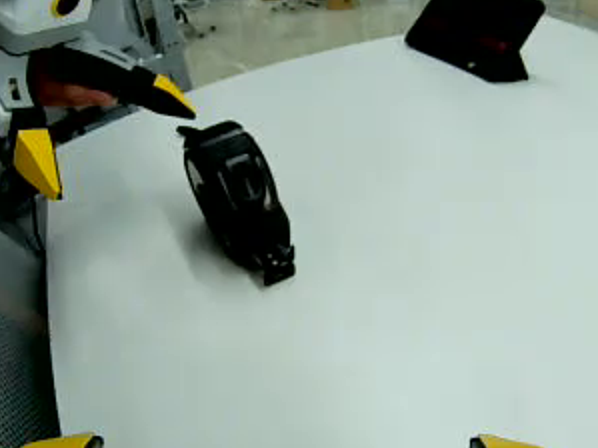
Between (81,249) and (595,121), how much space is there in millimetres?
557

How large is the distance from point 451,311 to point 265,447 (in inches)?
5.17

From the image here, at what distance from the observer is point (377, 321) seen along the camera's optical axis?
24.4 cm

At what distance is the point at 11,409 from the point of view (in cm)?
21.1

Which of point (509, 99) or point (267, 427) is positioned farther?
point (509, 99)

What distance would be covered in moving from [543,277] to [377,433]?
0.149 m

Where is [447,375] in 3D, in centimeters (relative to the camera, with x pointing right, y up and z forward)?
(7.9, -8.0, 20.6)

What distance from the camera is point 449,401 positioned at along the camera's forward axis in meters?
0.194

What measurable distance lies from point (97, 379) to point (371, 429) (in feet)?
0.560

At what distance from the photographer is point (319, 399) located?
20.9 centimetres

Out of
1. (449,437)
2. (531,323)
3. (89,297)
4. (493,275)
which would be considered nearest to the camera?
(449,437)

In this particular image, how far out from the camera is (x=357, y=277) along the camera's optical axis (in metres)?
0.275

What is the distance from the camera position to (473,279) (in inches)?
9.93

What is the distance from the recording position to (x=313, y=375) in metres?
0.221

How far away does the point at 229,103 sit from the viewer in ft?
1.782

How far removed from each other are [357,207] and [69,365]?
0.244 meters

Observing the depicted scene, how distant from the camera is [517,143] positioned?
0.369 metres

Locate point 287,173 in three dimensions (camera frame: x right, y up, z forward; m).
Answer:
(-0.011, 0.046, 0.384)

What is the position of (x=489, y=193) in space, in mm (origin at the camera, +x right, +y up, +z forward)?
(153, 25, 316)

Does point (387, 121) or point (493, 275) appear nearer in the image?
point (493, 275)

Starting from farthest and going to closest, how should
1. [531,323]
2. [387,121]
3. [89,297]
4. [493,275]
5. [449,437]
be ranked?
[387,121] > [89,297] > [493,275] > [531,323] > [449,437]

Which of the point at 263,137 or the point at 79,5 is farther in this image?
the point at 263,137

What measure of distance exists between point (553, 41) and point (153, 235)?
2.431 ft
